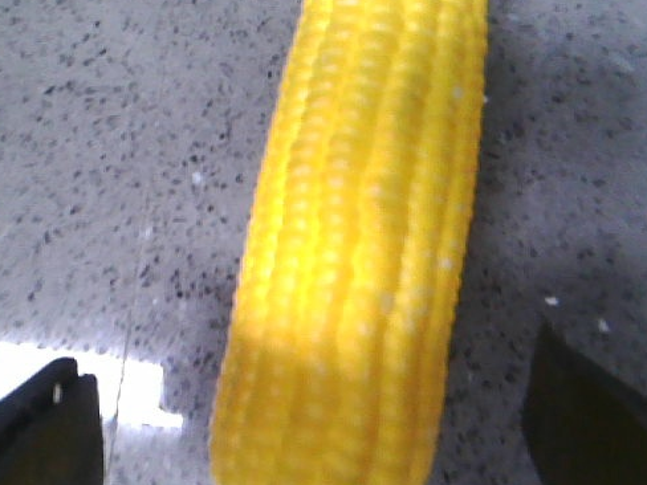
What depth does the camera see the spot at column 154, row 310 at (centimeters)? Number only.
18

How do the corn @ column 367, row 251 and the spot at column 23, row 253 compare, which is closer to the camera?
corn @ column 367, row 251

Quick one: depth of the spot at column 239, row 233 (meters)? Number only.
0.18

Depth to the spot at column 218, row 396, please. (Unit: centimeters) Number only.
14

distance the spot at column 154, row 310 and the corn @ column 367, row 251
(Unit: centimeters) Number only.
8

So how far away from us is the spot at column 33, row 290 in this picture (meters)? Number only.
0.18

